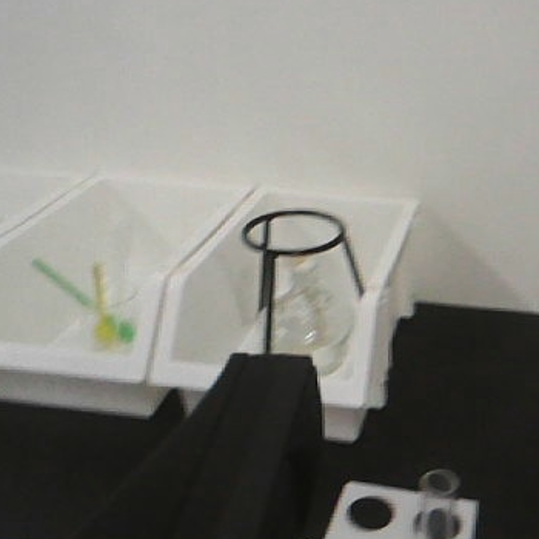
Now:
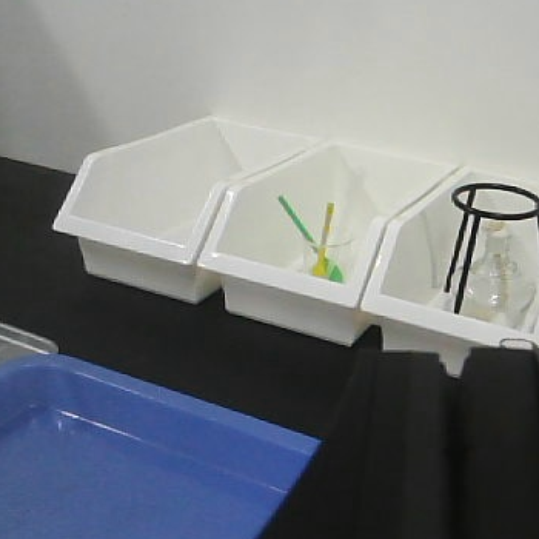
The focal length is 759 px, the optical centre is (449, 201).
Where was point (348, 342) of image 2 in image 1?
[146, 414]
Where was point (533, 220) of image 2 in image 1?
[338, 248]
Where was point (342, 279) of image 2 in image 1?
[132, 339]
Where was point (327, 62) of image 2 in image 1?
[80, 86]
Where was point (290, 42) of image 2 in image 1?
[31, 66]
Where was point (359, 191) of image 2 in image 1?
[145, 227]
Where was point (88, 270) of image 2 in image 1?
out of view
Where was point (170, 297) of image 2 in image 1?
out of view
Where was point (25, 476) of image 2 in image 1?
out of view
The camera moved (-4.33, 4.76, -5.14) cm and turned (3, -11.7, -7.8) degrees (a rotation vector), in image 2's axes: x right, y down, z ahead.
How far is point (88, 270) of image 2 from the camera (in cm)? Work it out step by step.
Match in image 1: out of view, so can't triangulate
Depth by eye ≈ 74.1 cm
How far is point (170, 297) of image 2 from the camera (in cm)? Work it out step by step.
Match in image 1: out of view, so can't triangulate
Depth by eye ≈ 71.1 cm
